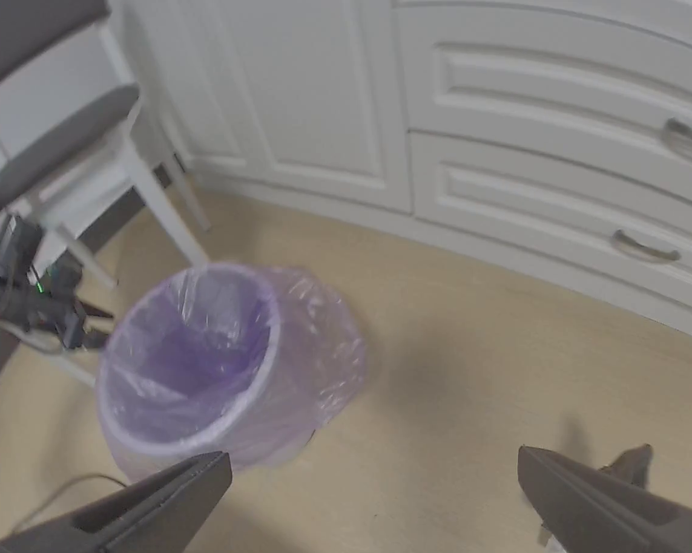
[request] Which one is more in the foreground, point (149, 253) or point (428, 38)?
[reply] Point (428, 38)
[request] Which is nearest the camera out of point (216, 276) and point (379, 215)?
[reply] Point (216, 276)
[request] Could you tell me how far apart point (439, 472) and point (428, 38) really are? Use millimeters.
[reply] 579 millimetres
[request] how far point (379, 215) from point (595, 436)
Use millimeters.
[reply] 569 millimetres
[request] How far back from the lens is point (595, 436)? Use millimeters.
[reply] 342 millimetres
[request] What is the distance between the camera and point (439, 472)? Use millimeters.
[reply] 373 millimetres
